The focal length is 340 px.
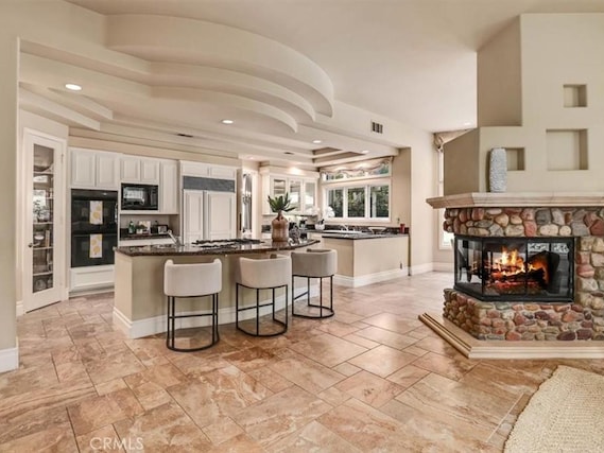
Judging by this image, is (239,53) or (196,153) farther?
(196,153)

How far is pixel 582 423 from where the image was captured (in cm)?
215

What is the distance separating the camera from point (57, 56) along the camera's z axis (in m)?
2.91

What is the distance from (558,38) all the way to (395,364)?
3396 millimetres

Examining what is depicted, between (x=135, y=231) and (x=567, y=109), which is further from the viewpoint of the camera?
(x=135, y=231)

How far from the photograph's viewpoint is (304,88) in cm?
394

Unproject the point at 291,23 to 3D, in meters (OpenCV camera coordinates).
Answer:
(-0.11, -1.94, 3.22)

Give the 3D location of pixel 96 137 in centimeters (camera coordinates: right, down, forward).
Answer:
(-331, -143, 524)

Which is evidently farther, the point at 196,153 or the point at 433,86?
the point at 196,153

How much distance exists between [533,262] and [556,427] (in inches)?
68.6

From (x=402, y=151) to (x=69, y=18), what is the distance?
5.97 m

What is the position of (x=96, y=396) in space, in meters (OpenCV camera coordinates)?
(-1.48, 1.22, 2.34)

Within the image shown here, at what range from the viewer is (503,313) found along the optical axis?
3.35m

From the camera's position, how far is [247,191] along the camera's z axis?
789 centimetres

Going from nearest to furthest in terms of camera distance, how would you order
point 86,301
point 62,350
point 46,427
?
1. point 46,427
2. point 62,350
3. point 86,301

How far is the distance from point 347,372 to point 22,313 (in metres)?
4.12

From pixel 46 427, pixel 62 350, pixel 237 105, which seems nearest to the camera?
pixel 46 427

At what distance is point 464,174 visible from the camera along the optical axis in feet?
11.7

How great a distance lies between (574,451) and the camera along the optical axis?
191 centimetres

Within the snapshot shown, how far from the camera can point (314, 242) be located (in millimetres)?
4787

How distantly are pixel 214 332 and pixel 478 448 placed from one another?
241 cm

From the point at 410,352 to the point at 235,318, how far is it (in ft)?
6.58

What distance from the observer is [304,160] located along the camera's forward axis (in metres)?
8.28
